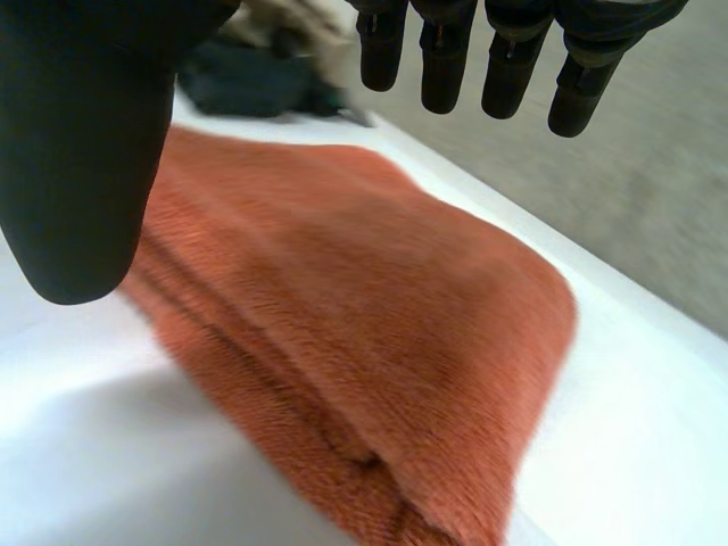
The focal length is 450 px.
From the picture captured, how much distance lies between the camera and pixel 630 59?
1.664 ft
